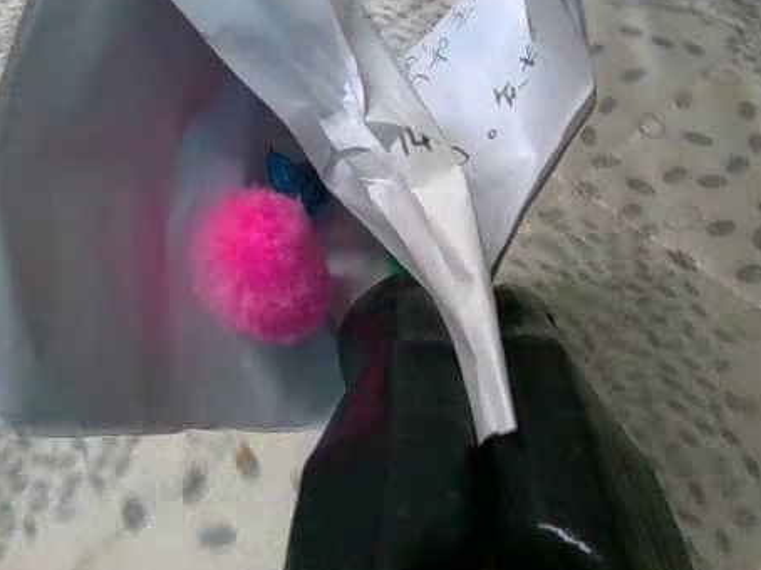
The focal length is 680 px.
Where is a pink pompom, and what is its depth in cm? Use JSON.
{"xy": [260, 264], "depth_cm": 9.8}
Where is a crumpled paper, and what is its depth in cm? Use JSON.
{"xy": [366, 104], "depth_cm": 8.4}
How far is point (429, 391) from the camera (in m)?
0.064
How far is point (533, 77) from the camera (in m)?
0.109
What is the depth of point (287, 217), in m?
0.099
